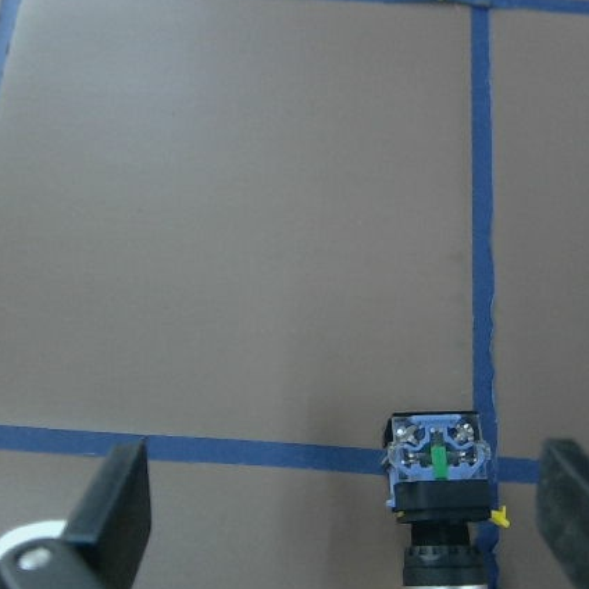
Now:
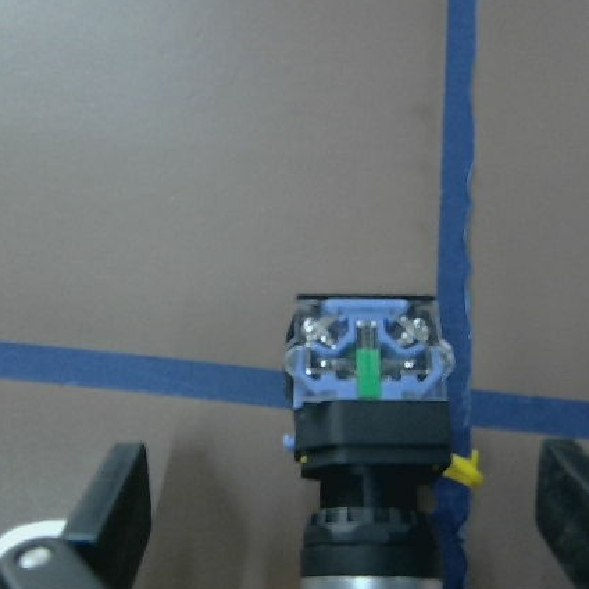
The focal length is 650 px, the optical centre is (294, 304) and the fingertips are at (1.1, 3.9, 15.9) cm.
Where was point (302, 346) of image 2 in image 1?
[397, 446]
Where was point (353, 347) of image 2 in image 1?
[429, 446]
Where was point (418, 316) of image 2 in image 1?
[466, 422]
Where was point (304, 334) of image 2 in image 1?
[398, 437]
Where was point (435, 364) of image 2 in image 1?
[479, 455]
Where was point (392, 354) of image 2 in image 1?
[452, 449]
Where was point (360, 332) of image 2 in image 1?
[432, 436]
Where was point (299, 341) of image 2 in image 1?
[395, 442]
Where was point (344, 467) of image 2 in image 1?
[427, 521]
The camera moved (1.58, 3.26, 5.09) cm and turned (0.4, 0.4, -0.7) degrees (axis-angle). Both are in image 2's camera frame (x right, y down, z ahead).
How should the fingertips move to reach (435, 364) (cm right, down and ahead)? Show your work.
In image 1: (479, 455)
Lens distortion: small
With the camera's turn undone = (479, 455) rotated by (-0.4, -0.4, 0.7) degrees = (473, 462)
Parallax in y = 462 - 364 = 98 px
Pixels from centre = 462 - 304 = 158 px
Depth = (focal length * move down - pixels from centre * move ahead) / parallax = (650 * 3.26 - 158 * 5.09) / 98 = (2119 - 804.22) / 98 = 1314.78 / 98 = 13.4 cm
Right of the camera = (x - centre x) * depth / focal length = (435 - 294) * 13.4 / 650 = 2.9 cm
Down from the camera = (y - centre y) * depth / focal length = (364 - 304) * 13.4 / 650 = 1.2 cm
From the fingertips = (right, down, depth) - fingertips = (2.9, 1.2, 13.4) - (1.1, 3.9, 15.9) = (1.8, -2.7, -2.5) cm
If I closed now, would that point be between the fingertips? no
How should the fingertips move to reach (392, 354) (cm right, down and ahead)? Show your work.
In image 1: (452, 449)
Lens distortion: small
With the camera's turn undone = (452, 449) rotated by (-0.4, -0.4, 0.7) degrees = (446, 455)
Parallax in y = 455 - 354 = 101 px
Pixels from centre = 455 - 304 = 151 px
Depth = (focal length * move down - pixels from centre * move ahead) / parallax = (650 * 3.26 - 151 * 5.09) / 101 = (2119 - 768.59) / 101 = 1350.41 / 101 = 13.4 cm
Right of the camera = (x - centre x) * depth / focal length = (392 - 294) * 13.4 / 650 = 2.0 cm
Down from the camera = (y - centre y) * depth / focal length = (354 - 304) * 13.4 / 650 = 1.0 cm
From the fingertips = (right, down, depth) - fingertips = (2.0, 1.0, 13.4) - (1.1, 3.9, 15.9) = (0.9, -2.9, -2.5) cm
If I closed now, would that point be between the fingertips? no
